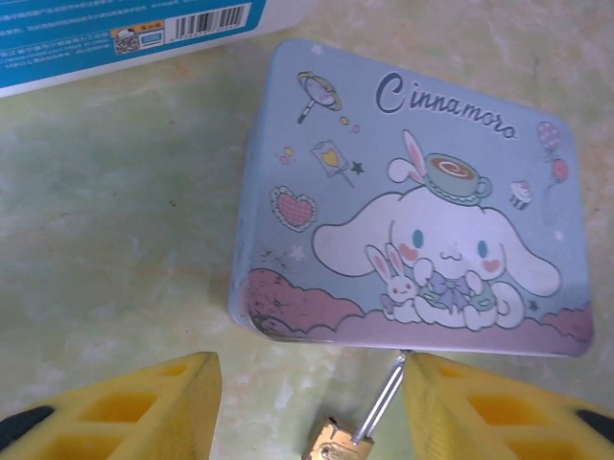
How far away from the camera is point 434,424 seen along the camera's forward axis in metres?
0.073

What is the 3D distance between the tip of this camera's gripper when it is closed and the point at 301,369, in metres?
0.124

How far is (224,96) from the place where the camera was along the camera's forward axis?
22.9 centimetres

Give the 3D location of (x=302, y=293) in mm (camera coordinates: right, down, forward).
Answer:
(-2, 24, 142)

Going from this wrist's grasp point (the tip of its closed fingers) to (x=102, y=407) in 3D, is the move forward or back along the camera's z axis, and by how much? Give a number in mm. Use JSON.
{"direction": "back", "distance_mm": 27}

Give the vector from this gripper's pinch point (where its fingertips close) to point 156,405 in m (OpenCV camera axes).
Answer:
(-0.028, 0.002, -0.029)

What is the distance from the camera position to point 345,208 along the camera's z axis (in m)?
0.155

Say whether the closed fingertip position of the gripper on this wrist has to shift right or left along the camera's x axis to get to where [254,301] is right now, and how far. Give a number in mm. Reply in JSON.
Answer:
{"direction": "left", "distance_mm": 20}

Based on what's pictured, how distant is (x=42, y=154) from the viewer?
190mm

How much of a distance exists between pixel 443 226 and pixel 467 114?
63 mm

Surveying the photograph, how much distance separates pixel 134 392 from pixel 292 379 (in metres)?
0.147

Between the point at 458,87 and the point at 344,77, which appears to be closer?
the point at 344,77

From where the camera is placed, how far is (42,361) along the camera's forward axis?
0.565 ft

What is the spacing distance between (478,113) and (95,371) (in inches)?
8.94

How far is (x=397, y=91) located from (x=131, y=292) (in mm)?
164

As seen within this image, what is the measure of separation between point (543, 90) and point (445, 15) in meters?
0.110

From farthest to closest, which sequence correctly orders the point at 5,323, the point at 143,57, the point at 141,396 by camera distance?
the point at 143,57 → the point at 5,323 → the point at 141,396

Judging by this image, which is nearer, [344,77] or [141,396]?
[141,396]

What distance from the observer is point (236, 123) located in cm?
22.8

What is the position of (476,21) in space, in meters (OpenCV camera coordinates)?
(0.145, -0.178, 0.319)

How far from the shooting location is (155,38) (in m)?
0.191

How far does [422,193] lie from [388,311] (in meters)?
0.056

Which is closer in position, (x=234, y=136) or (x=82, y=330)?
(x=82, y=330)

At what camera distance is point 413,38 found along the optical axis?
0.291 m

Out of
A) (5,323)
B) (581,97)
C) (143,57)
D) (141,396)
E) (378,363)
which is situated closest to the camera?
(141,396)

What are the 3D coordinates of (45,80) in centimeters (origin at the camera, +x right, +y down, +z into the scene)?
(-13.0, -7.4, 18.5)

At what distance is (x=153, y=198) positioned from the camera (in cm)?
20.3
